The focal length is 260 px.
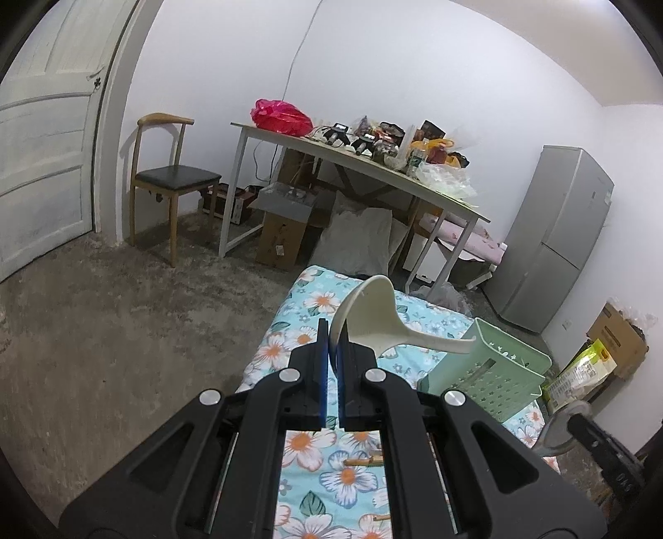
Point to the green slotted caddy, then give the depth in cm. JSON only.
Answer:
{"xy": [488, 373], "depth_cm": 25.2}

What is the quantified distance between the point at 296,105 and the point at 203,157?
1.104m

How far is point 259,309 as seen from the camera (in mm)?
1103

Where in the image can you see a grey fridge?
(559, 236)

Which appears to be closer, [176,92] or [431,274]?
[176,92]

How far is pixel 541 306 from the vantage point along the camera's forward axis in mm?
1670

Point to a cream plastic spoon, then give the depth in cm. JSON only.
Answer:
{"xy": [372, 315], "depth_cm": 14.1}

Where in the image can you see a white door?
[37, 166]

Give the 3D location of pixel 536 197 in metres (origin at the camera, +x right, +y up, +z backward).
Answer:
(1.826, 0.590, -1.681)

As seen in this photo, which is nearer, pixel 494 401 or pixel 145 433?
pixel 494 401

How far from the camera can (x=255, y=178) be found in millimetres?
2006

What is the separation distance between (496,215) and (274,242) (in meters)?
2.026

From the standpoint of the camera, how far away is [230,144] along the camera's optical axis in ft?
5.586

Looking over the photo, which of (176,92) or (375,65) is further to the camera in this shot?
(375,65)

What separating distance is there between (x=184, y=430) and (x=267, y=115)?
113.2 centimetres

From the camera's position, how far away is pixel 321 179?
6.992 ft

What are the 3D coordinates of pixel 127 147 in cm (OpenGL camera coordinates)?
(-102.1, 57.8, -85.9)

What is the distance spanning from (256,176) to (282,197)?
2.981 ft

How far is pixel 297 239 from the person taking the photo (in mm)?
1357

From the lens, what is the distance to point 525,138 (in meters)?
1.676

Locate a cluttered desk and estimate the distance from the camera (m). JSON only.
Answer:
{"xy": [356, 158], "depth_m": 0.961}

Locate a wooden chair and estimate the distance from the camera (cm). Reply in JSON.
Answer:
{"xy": [174, 178], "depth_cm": 100.4}

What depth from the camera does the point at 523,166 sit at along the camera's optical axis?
5.859 ft
